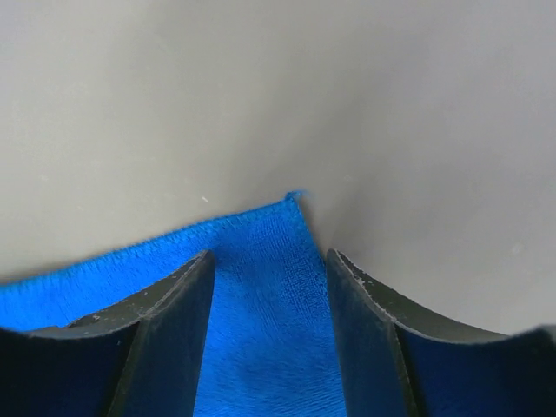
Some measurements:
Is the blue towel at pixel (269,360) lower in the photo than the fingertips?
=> Yes.
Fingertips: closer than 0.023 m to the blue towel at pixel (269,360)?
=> No.
